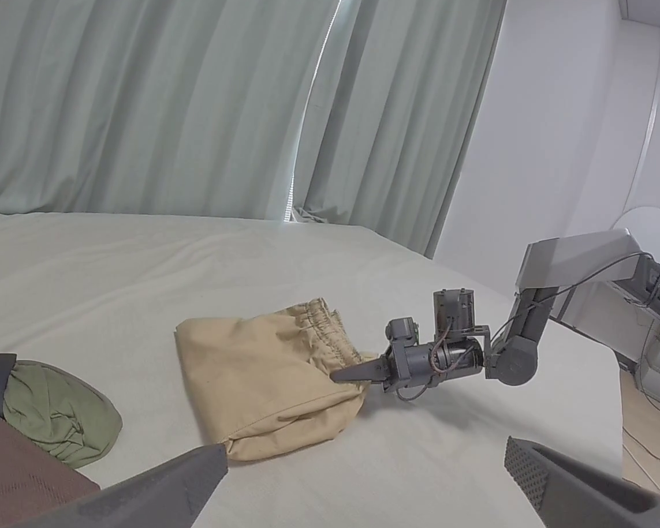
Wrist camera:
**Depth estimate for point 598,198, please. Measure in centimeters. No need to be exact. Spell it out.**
One hundred eighty-eight centimetres.

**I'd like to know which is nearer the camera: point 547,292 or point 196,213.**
Point 547,292.

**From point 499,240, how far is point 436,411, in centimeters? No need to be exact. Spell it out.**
One hundred ninety-five centimetres.

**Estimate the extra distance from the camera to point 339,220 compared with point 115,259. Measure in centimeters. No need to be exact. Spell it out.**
One hundred ten centimetres.

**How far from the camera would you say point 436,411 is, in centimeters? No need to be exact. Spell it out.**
Thirty-nine centimetres.

